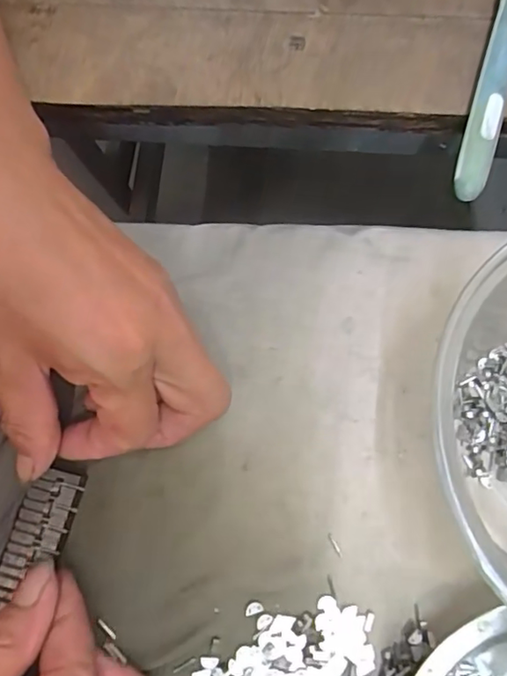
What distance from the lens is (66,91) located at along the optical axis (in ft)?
0.805

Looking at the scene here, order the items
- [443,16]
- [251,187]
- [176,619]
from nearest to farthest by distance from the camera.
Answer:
1. [176,619]
2. [443,16]
3. [251,187]

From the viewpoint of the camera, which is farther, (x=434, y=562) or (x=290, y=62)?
(x=290, y=62)

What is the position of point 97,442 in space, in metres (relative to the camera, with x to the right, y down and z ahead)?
(-0.058, 0.038, 0.213)

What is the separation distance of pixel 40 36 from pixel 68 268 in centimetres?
14.8

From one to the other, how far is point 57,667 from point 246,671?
0.066 metres

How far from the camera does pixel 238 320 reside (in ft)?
0.798

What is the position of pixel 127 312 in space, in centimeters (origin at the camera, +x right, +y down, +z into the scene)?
(-4.0, -0.9, 18.2)

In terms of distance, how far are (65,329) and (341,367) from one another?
0.115 metres

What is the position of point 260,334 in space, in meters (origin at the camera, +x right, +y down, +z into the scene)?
(0.003, -0.002, 0.240)

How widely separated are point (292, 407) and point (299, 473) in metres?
0.026

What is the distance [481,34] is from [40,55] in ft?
0.655

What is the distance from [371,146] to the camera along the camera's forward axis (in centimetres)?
29.1

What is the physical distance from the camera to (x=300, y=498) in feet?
0.734

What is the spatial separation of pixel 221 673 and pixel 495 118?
0.237m

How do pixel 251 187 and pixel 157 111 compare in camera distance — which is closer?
pixel 157 111

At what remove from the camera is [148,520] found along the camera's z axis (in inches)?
8.93

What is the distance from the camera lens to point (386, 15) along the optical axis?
0.249 m

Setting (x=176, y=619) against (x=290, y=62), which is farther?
(x=290, y=62)

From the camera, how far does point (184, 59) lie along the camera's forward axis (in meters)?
0.249

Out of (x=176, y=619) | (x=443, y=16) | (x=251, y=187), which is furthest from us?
(x=251, y=187)

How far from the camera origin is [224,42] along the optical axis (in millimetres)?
249

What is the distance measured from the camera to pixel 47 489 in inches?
8.79
